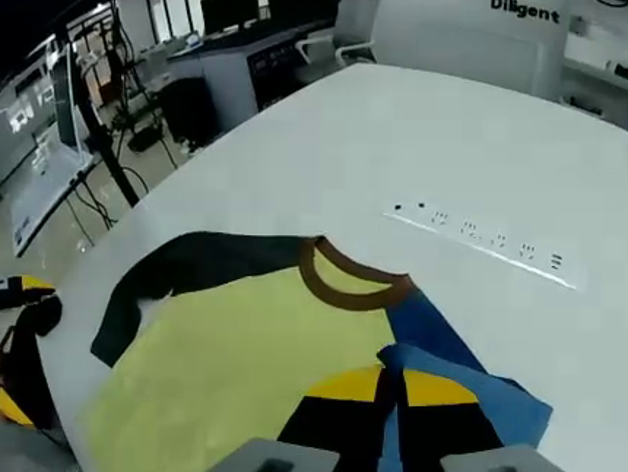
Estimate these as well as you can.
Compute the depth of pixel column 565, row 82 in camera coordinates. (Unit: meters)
1.289 meters
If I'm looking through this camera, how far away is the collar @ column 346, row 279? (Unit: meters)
0.346 meters
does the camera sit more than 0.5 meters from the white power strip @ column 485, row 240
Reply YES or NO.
NO
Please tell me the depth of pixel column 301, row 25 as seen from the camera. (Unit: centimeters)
192.0 centimeters
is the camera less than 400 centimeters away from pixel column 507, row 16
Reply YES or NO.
YES
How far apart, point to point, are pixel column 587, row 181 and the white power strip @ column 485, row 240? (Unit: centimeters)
27.1 centimeters
